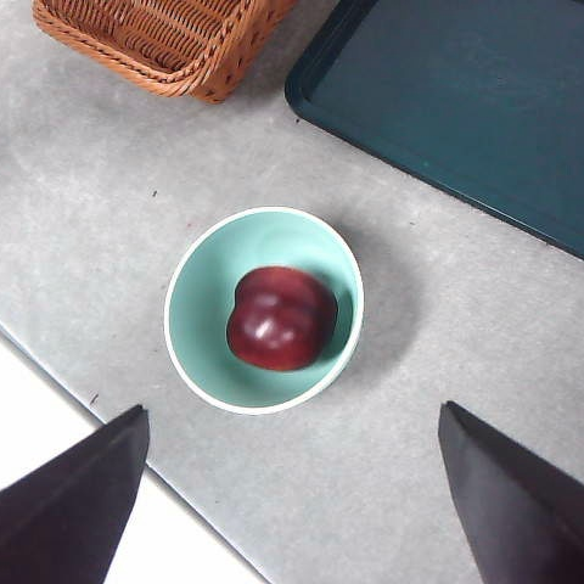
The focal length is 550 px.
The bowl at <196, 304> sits fourteen inches from the camera.
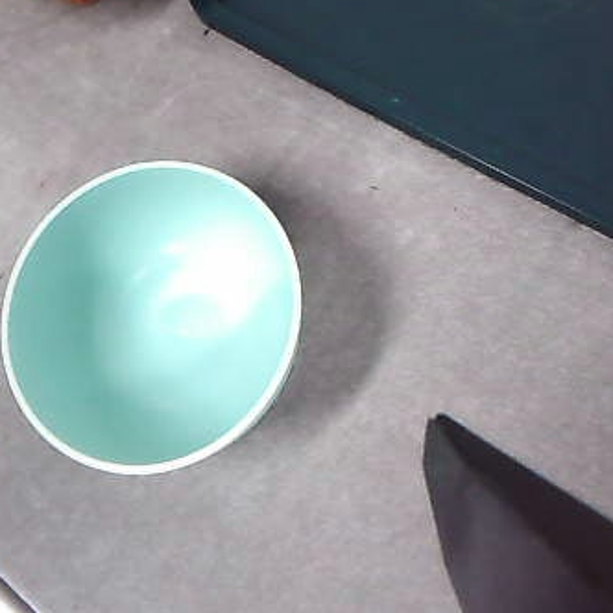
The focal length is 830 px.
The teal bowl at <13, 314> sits thirteen inches from the camera.
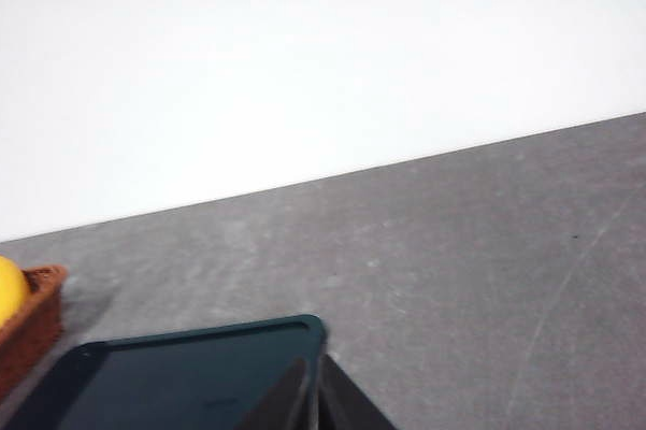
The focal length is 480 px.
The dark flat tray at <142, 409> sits fifteen inches from the camera.
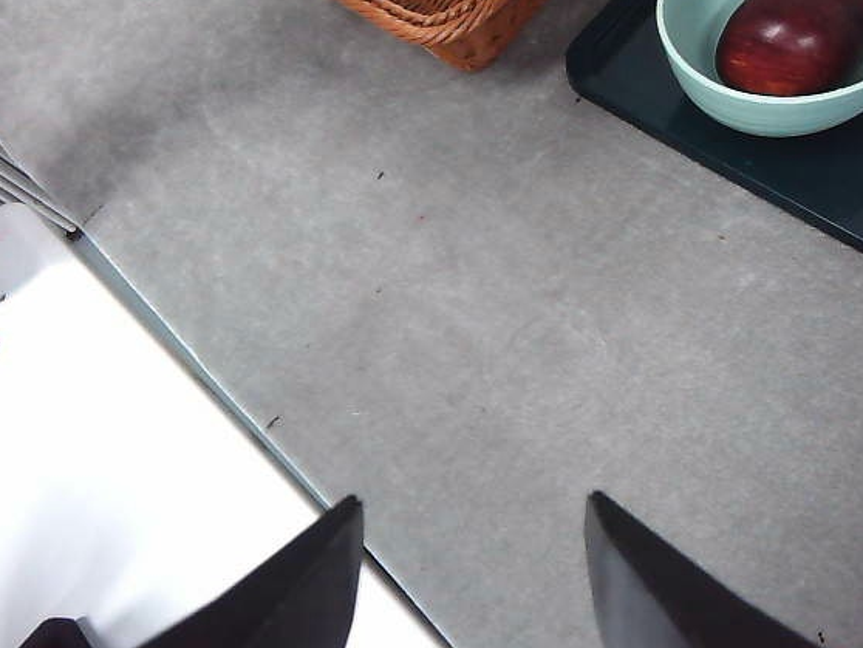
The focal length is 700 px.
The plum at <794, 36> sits twelve inches from the camera.
